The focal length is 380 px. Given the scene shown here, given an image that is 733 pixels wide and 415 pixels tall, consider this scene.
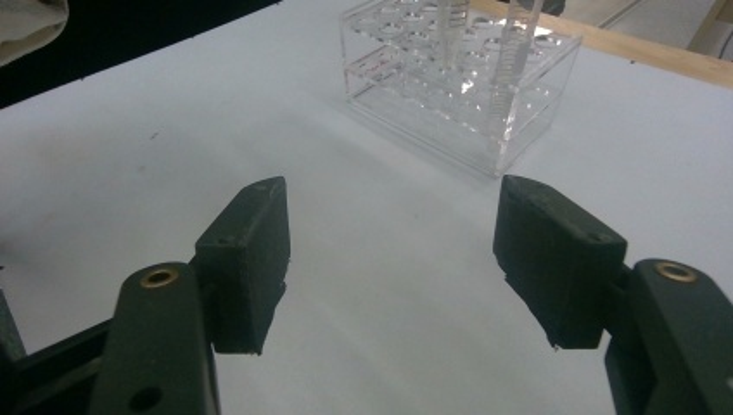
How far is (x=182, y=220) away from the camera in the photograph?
0.253 metres

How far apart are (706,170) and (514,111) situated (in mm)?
154

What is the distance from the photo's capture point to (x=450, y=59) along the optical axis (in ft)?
0.793

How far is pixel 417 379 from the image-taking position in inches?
7.06

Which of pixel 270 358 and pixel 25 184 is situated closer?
pixel 270 358

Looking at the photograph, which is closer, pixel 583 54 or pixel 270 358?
pixel 270 358

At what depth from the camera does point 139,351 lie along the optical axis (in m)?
0.054

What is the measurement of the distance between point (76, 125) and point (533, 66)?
0.373 meters

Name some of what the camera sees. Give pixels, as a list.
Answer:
- clear rack [458,85]

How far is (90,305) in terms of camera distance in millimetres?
214

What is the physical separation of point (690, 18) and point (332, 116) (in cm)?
246.7

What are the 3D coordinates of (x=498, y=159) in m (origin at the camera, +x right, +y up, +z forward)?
(0.091, 0.032, 0.258)

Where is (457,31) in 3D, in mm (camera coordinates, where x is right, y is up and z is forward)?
(64, 123, 263)

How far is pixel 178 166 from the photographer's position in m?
0.289

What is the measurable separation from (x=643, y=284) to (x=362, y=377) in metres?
0.143

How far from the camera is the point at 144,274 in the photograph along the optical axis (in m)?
0.070

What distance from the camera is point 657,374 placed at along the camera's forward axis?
5.6 cm

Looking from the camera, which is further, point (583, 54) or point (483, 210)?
point (583, 54)
